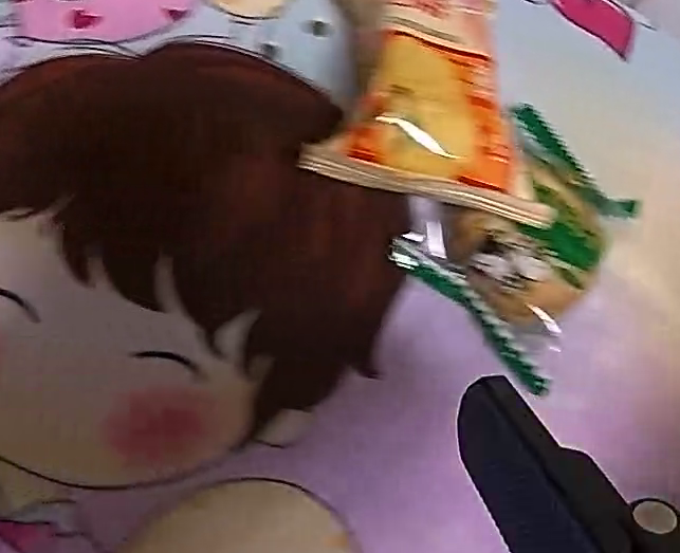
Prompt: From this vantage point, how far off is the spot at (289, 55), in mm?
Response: 208 mm.

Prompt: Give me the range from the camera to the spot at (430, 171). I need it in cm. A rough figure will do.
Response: 17 cm.

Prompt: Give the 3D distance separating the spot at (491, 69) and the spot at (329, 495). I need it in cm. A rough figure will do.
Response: 13 cm.

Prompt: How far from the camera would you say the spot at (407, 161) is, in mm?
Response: 165 mm.

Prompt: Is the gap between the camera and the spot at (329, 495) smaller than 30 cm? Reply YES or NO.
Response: YES.

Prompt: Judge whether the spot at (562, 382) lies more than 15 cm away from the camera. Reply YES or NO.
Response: YES.

